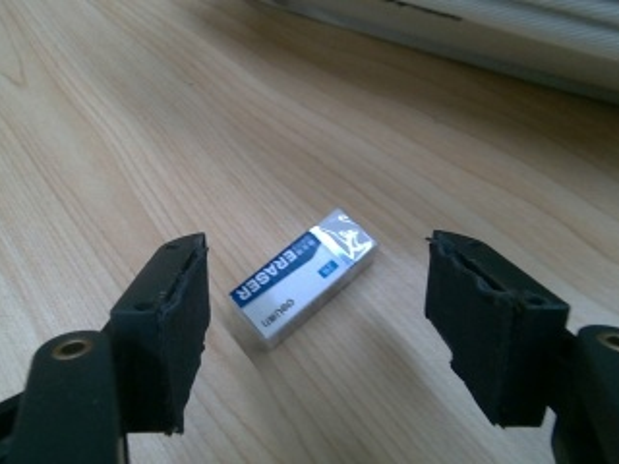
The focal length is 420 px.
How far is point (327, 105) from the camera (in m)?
0.16
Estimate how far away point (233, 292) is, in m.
0.12
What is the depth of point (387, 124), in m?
0.16
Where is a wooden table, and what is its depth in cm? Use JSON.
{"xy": [20, 145], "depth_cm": 16.1}
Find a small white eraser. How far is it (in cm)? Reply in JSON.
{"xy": [300, 277], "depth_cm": 11.6}
